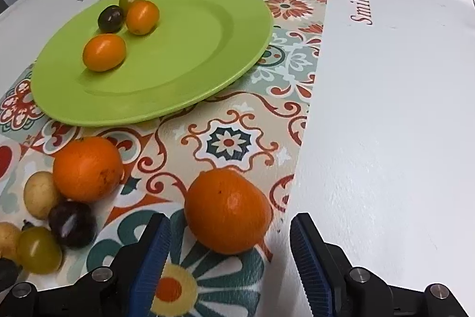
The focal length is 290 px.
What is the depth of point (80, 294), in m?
0.065
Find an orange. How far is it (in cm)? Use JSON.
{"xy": [228, 210], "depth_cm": 11.3}
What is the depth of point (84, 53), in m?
0.206
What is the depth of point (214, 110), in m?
0.193
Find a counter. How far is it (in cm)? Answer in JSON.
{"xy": [435, 101], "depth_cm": 18.8}
